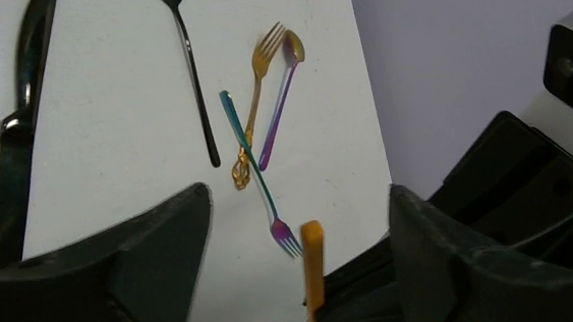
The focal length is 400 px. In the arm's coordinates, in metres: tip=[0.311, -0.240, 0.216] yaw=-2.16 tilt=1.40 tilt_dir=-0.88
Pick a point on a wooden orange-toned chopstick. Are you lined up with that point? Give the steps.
Wooden orange-toned chopstick: at (311, 230)
Where the gripper would land if lowered straight down: (32, 231)
Error right in the picture ≈ -0.009 m (measured in the arm's xy plane; from this camera angle, the point appears right of the landing spot)
Error up in the picture ≈ -0.017 m
Picture right, in the arm's axes = (cos(yaw), sin(yaw)) = (cos(-2.16), sin(-2.16)) = (-0.556, -0.831)
Picture up, in the arm's axes = (-sin(yaw), cos(yaw)) = (0.831, -0.556)
Move = error right * picture right + error up * picture up = -0.009 * (-0.556, -0.831) + (-0.017) * (0.831, -0.556) = (-0.009, 0.017) m
Goal = tip + move = (0.311, -0.240) + (-0.009, 0.017) = (0.302, -0.223) m
Length of the move = sqrt((-0.009)^2 + 0.017^2) = 0.019 m
Lined up (within 0.02 m)? 0.019 < 0.02, so yes
